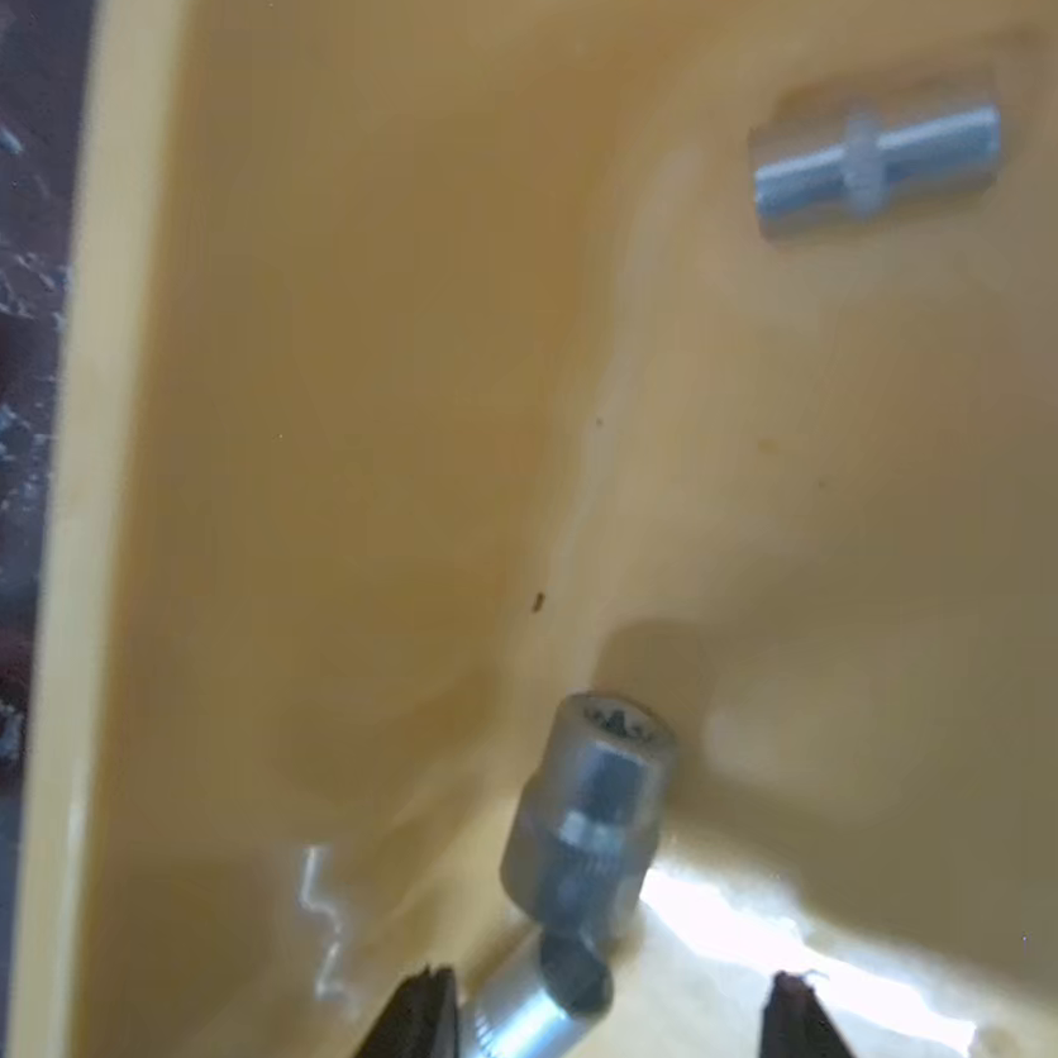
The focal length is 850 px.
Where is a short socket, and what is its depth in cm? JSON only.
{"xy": [595, 795], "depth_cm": 10.2}
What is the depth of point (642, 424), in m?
0.10
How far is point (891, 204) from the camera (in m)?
0.09
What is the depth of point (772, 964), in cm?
11.2
